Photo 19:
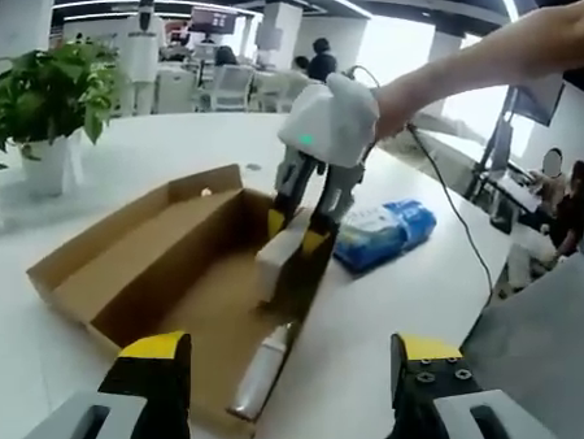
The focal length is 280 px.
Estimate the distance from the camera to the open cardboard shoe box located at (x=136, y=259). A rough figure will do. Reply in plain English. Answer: Approximately 254 mm.
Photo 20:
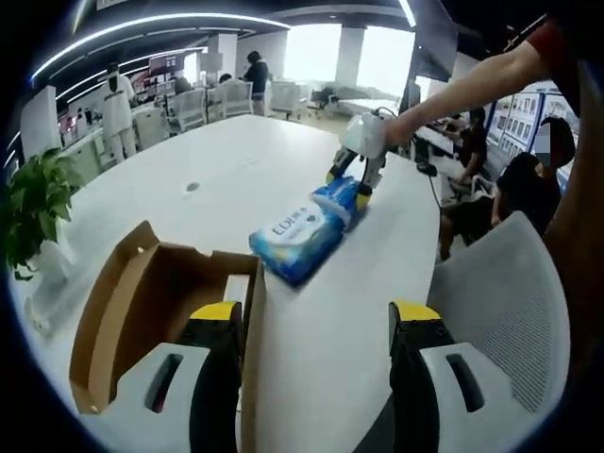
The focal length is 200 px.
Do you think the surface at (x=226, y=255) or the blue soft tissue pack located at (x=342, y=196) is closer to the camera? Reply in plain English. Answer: Going with the surface at (x=226, y=255).
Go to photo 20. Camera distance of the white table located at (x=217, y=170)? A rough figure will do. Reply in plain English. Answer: The white table located at (x=217, y=170) sits about 540 mm away.
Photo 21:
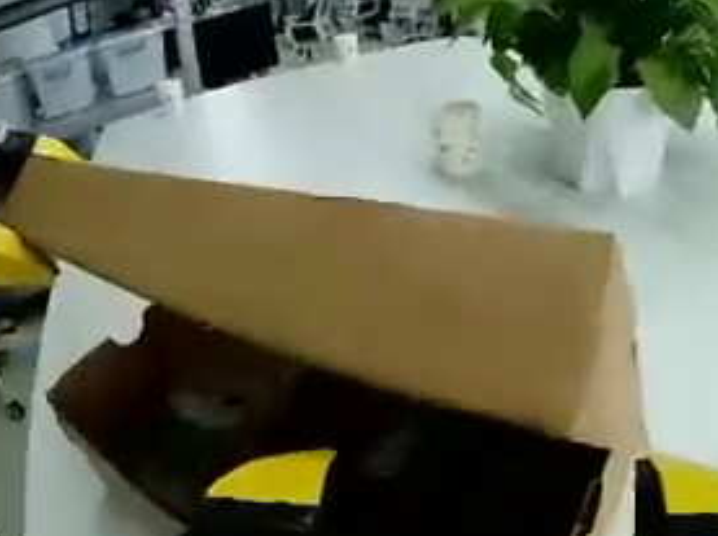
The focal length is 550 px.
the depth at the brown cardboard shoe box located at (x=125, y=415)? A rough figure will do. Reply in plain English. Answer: 284 mm, roughly.
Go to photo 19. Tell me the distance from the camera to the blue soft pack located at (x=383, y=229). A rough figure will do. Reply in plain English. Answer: Roughly 431 mm.
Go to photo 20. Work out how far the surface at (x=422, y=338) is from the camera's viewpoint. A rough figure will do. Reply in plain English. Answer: The surface at (x=422, y=338) sits about 67 mm away.
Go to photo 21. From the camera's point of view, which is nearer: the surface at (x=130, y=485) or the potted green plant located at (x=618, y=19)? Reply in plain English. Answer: The surface at (x=130, y=485) is the nearer one.
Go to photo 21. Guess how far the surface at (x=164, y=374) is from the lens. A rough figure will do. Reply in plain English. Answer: I'd say 321 mm.
